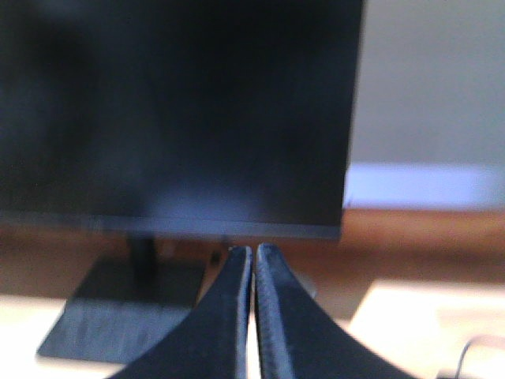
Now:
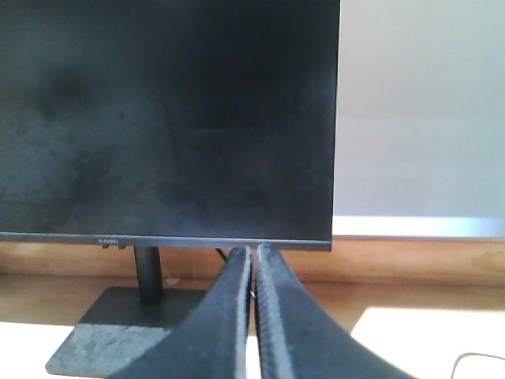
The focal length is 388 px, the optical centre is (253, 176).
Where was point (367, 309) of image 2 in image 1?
[373, 283]
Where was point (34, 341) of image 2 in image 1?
[24, 320]
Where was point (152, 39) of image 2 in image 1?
out of view
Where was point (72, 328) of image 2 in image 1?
[64, 306]
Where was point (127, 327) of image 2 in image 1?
[121, 305]
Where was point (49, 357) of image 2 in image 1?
[41, 339]
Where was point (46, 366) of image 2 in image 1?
[38, 350]
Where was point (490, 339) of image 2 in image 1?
[502, 319]
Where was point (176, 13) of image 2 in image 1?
out of view
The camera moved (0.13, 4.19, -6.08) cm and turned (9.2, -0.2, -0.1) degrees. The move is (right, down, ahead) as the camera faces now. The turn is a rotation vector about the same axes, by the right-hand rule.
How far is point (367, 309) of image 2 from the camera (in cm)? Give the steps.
Same point in image 1: (373, 283)
Lens distortion: small
With the camera's turn undone = (373, 283) rotated by (-9.2, 0.2, 0.1) degrees = (382, 354)
Disparity in y = 354 - 309 = 45 px
Pixels from centre = 354 - 176 = 178 px
Depth = (focal length × move down - pixels from centre × move ahead) / disparity = (388 × 4.19 - 178 × (-6.08)) / 45 = (1625.72 - (-1082.24)) / 45 = 2707.96 / 45 = 60.2 cm
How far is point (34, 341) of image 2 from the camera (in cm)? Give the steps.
Same point in image 1: (24, 320)
Lens distortion: small
With the camera's turn undone = (24, 320) rotated by (-9.2, 0.2, 0.1) degrees = (8, 395)
Disparity in y = 395 - 341 = 54 px
Pixels from centre = 395 - 176 = 219 px
Depth = (focal length × move down - pixels from centre × move ahead) / disparity = (388 × 4.19 - 219 × (-6.08)) / 54 = (1625.72 - (-1331.52)) / 54 = 2957.24 / 54 = 54.8 cm
